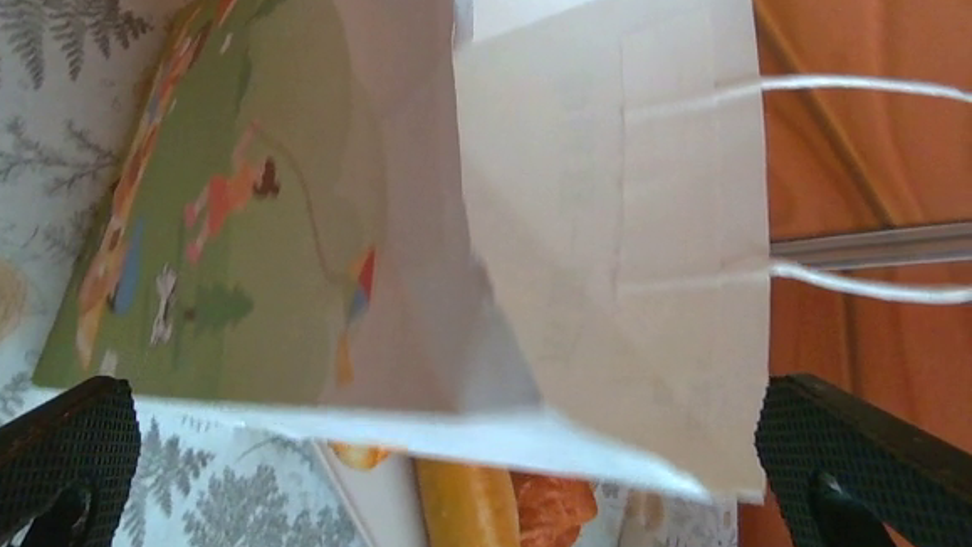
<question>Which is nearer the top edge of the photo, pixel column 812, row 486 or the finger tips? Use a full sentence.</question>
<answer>The finger tips are closer to the top edge than pixel column 812, row 486.</answer>
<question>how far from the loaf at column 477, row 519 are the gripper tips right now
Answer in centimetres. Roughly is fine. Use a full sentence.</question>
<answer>The distance from the fingertips to the loaf at column 477, row 519 is 33cm.</answer>
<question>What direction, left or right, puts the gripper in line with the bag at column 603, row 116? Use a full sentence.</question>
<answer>To center on the bag at column 603, row 116, the arm must translate right.</answer>
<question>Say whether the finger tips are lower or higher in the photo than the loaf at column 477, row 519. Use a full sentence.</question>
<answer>In the photo, the finger tips appear higher than the loaf at column 477, row 519.</answer>
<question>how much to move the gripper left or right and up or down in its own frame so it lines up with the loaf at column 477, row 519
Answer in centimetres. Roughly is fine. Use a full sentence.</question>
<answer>To center the loaf at column 477, row 519 on the tool axis, the gripper moves 2cm right and 28cm down.</answer>
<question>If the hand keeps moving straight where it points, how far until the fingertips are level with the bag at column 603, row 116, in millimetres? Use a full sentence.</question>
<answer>In the pointing direction, the distance still to close between the jaws and the bag at column 603, row 116 is 186mm.</answer>
